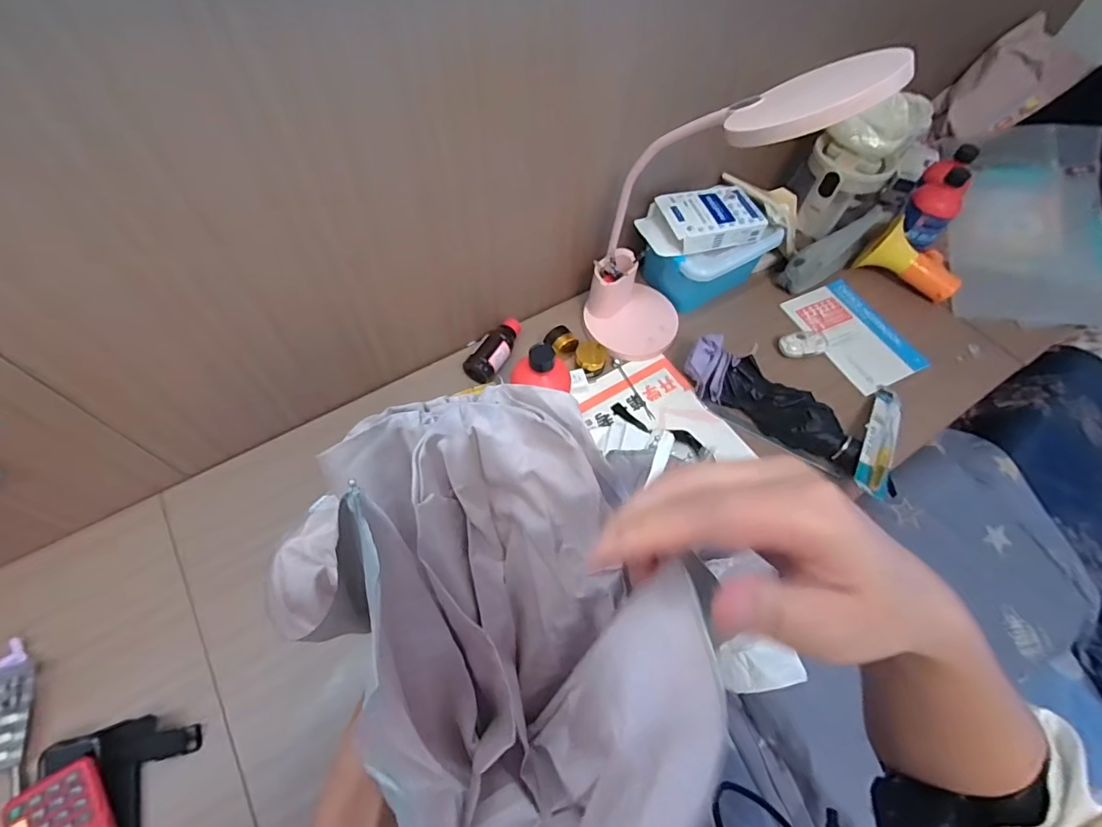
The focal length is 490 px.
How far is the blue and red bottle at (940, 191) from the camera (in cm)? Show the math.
Edges: (972, 144), (912, 246)
True size ≈ 18.9 cm
Apparent size = √((972 − 912)² + (246 − 144)²) = 118 px
Distance from the camera = focal length × true size ÷ apparent size = 490 × 18.9 ÷ 118 = 78.5 cm
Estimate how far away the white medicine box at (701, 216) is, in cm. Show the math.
Edges: (639, 231), (762, 211)
True size ≈ 18.4 cm
Apparent size = √((762 − 639)² + (231 − 211)²) = 125 px
Distance from the camera = focal length × true size ÷ apparent size = 490 × 18.4 ÷ 125 = 72.1 cm
